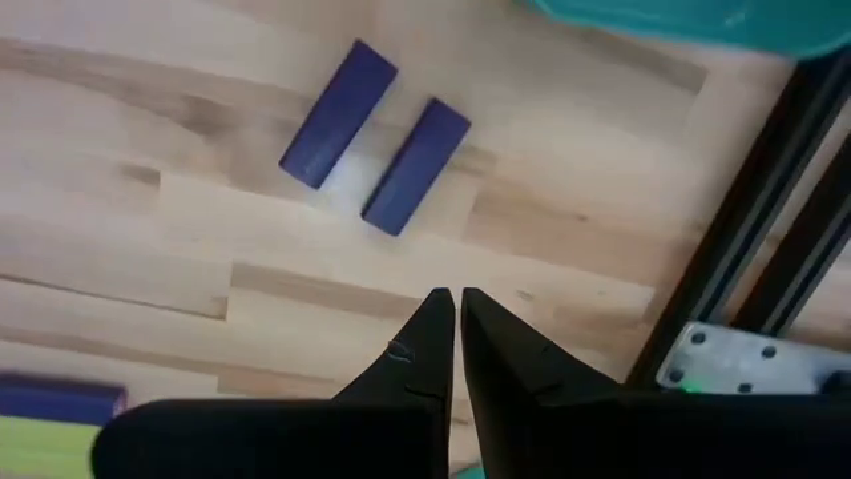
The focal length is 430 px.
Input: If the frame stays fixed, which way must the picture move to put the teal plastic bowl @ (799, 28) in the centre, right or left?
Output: left
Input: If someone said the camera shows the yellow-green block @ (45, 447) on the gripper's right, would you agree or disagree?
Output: disagree
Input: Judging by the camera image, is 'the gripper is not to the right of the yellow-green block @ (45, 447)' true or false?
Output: false
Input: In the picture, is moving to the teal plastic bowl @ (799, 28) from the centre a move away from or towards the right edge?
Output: towards
